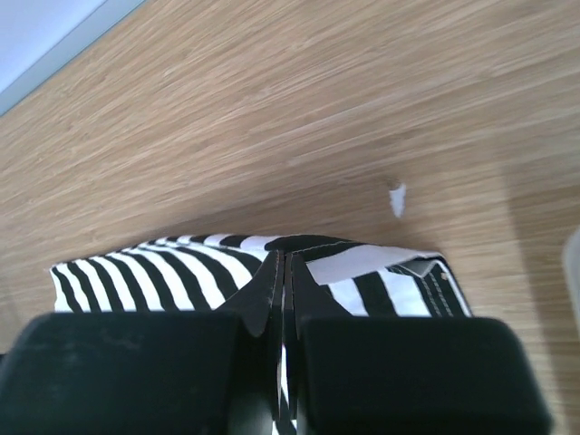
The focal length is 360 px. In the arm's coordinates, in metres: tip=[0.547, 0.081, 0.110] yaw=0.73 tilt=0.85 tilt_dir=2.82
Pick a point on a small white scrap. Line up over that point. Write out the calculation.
Small white scrap: pixel (397, 192)
Going straight down, the gripper lands at: (355, 226)
Error right in the image: about 0.025 m
Error up in the image: about 0.023 m
Image right, in the arm's axes = (cos(yaw), sin(yaw)) = (cos(0.73), sin(0.73)) = (0.745, 0.667)
Image up, in the arm's axes = (-sin(yaw), cos(yaw)) = (-0.667, 0.745)
Move = error right * image right + error up * image up = 0.025 * (0.745, 0.667) + 0.023 * (-0.667, 0.745) = (0.003, 0.034) m
Goal = tip + move = (0.547, 0.081) + (0.003, 0.034) = (0.550, 0.115) m
Length of the move = sqrt(0.003^2 + 0.034^2) = 0.034 m
Lined up to begin with (within 0.02 m)? 0.034 >= 0.02, so no
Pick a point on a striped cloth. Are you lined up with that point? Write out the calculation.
Striped cloth: pixel (186, 272)
Going straight down, the gripper lands at: (355, 226)
Error right in the image: about -0.149 m
Error up in the image: about -0.054 m
Image right, in the arm's axes = (cos(yaw), sin(yaw)) = (cos(0.73), sin(0.73)) = (0.745, 0.667)
Image up, in the arm's axes = (-sin(yaw), cos(yaw)) = (-0.667, 0.745)
Move = error right * image right + error up * image up = -0.149 * (0.745, 0.667) + (-0.054) * (-0.667, 0.745) = (-0.075, -0.140) m
Goal = tip + move = (0.547, 0.081) + (-0.075, -0.140) = (0.472, -0.059) m
Length of the move = sqrt((-0.075)^2 + (-0.140)^2) = 0.159 m
Lined up (within 0.02 m)? 0.159 >= 0.02, so no
